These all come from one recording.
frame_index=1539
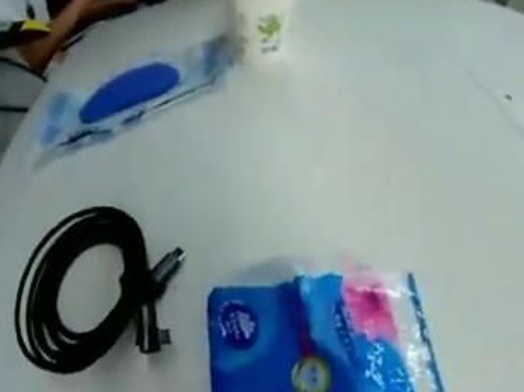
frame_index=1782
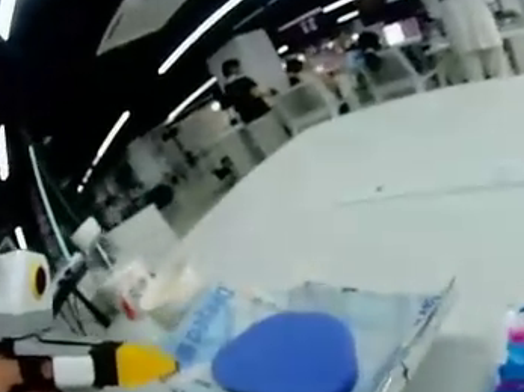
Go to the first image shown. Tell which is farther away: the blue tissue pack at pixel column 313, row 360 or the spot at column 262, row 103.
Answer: spot at column 262, row 103
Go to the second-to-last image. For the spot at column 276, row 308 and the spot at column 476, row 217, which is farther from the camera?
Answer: spot at column 476, row 217
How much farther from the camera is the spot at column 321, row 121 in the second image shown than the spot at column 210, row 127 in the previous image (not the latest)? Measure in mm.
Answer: 2631
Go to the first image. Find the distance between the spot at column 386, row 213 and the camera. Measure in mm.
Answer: 181
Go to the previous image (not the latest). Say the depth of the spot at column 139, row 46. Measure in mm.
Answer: 408
